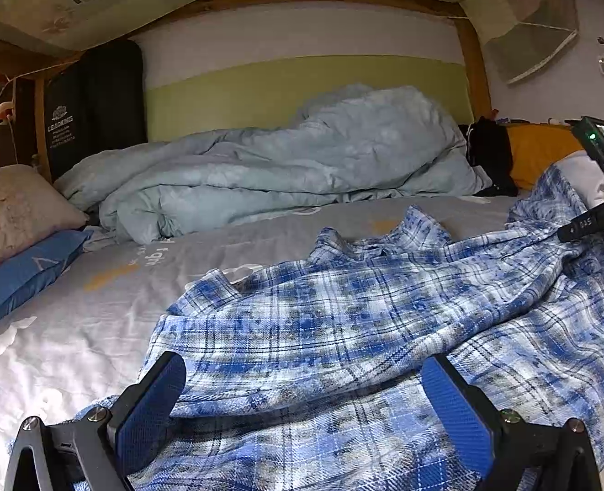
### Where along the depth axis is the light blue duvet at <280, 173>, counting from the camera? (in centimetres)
68.6 cm

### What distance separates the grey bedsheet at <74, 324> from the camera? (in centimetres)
30.1 cm

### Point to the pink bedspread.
There isn't a pink bedspread in this view.

